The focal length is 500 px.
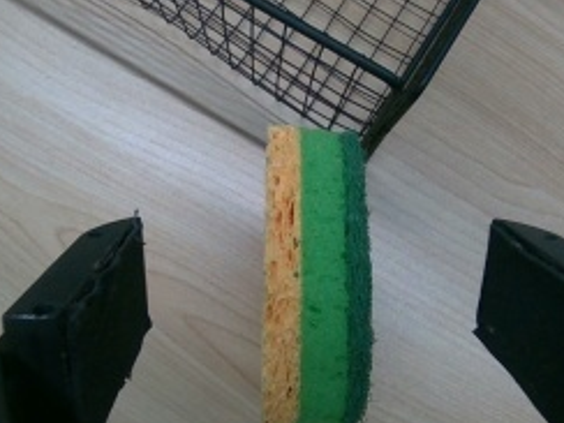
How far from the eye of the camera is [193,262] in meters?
0.217

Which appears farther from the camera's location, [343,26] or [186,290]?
[343,26]

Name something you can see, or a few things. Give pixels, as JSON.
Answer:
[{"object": "sponge", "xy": [317, 280]}, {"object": "black wire basket", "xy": [324, 10]}]

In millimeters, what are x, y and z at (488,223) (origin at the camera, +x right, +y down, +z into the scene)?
(92, 5, 225)

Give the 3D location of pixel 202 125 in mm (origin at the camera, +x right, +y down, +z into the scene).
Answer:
(-36, -39, 229)

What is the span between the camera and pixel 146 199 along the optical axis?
8.73 inches

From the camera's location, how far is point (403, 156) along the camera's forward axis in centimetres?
23.0

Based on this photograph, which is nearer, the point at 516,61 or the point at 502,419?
the point at 502,419

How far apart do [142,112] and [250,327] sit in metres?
0.109

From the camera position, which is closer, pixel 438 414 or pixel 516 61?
pixel 438 414

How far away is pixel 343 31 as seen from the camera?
0.241 metres

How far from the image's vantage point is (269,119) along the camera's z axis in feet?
0.758

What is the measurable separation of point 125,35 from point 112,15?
0.043 ft

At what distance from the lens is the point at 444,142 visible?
0.232 meters

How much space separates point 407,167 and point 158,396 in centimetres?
14.7

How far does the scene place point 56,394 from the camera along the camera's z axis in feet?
0.219

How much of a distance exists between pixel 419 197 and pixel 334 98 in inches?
2.37

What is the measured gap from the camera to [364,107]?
0.232m
